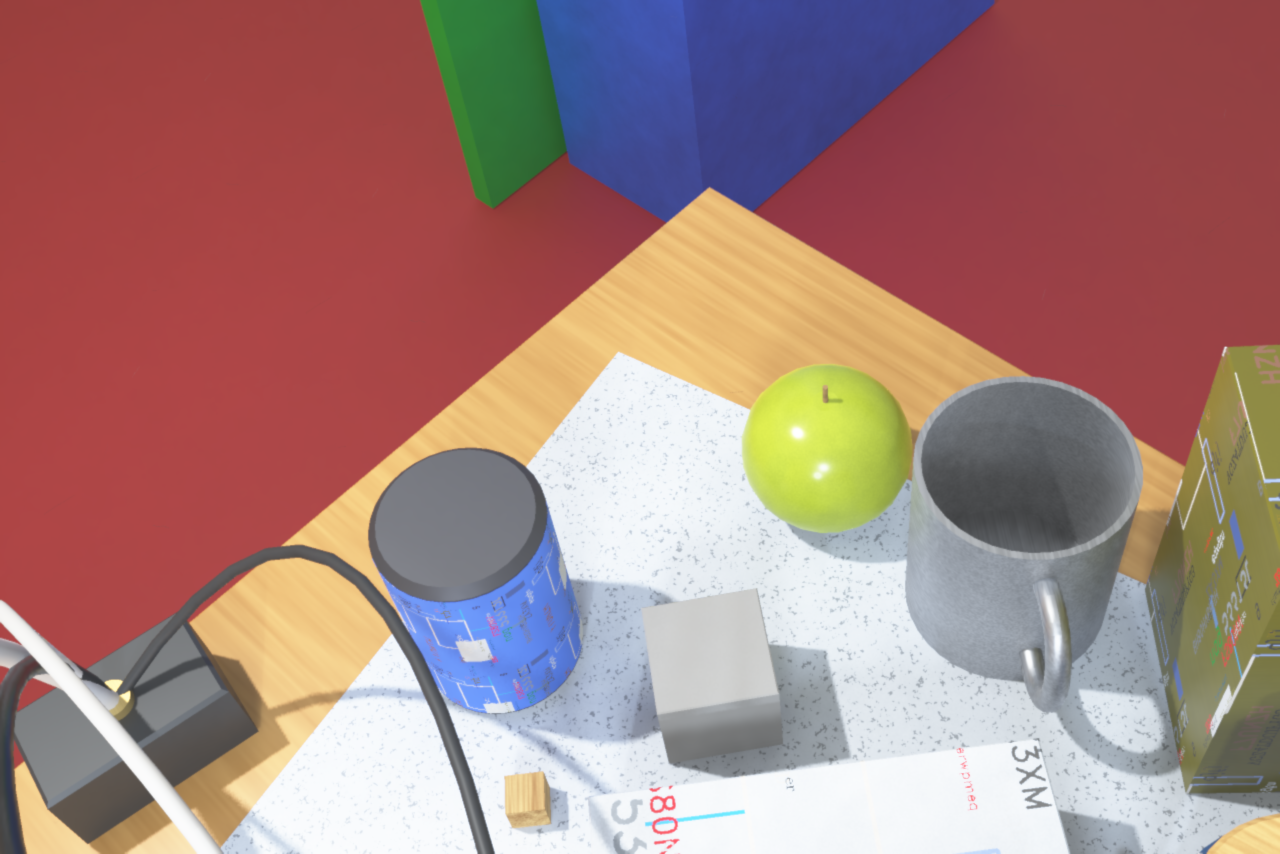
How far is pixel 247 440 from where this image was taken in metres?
1.673

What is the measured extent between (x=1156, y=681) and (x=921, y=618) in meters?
0.103

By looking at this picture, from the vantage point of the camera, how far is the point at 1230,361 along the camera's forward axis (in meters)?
0.513

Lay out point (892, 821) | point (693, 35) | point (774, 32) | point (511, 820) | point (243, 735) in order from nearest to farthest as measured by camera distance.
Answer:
point (892, 821)
point (511, 820)
point (243, 735)
point (693, 35)
point (774, 32)

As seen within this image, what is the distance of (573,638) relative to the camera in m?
0.649

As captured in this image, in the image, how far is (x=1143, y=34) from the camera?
1.909 metres

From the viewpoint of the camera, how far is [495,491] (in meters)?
0.593

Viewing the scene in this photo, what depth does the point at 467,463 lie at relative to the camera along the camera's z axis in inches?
23.75

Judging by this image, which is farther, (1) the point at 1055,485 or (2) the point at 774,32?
(2) the point at 774,32

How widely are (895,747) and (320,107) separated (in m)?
1.598

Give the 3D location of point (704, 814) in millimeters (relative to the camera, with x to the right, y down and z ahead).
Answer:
(24, 146, 550)

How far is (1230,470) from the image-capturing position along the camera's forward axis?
51.7cm

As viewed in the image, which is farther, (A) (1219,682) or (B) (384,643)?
(B) (384,643)

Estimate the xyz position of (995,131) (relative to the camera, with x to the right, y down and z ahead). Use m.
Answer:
(0.448, -0.372, 1.834)

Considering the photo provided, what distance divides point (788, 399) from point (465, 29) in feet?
3.662

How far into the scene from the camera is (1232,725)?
1.789ft

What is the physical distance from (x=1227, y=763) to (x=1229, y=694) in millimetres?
58
